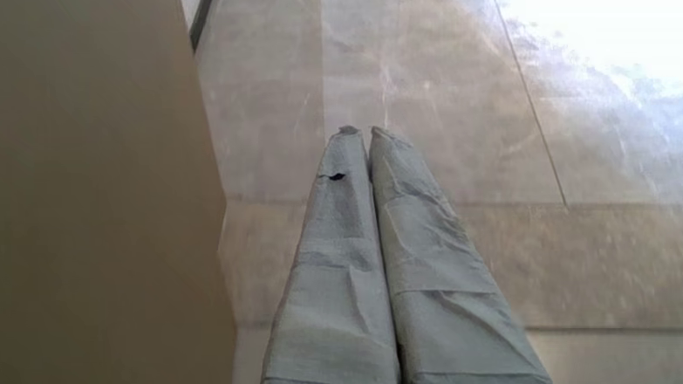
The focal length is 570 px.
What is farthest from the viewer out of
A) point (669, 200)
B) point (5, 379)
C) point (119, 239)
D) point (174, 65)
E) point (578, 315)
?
point (669, 200)

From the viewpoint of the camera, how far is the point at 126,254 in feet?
1.407

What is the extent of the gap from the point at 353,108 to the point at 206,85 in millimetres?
342

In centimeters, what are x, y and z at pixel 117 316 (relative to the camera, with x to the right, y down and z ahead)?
(-16.3, 9.0, 40.9)

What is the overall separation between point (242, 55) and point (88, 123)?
3.396 ft

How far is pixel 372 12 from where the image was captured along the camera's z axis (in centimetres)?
148.3

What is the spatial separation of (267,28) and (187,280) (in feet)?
3.204

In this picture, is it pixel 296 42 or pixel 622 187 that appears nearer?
pixel 622 187

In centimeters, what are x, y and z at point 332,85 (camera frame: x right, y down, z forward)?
(-2.1, -23.9, 127.1)

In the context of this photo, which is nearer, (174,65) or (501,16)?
(174,65)

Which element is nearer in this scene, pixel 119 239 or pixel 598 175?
pixel 119 239

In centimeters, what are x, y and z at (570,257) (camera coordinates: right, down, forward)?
(37.5, 10.8, 95.6)

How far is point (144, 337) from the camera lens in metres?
0.469

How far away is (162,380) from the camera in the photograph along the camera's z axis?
1.692ft

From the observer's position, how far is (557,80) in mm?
1284

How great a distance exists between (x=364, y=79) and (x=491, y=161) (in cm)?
35.3

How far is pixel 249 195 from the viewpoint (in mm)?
1046

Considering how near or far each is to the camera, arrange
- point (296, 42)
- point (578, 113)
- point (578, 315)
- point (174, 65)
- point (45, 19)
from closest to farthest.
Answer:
point (45, 19)
point (174, 65)
point (578, 315)
point (578, 113)
point (296, 42)

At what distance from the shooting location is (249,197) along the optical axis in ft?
3.422

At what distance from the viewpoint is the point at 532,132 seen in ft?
3.822

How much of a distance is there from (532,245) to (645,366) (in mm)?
239

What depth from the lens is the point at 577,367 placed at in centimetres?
82.8

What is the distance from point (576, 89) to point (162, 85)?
1.007 metres
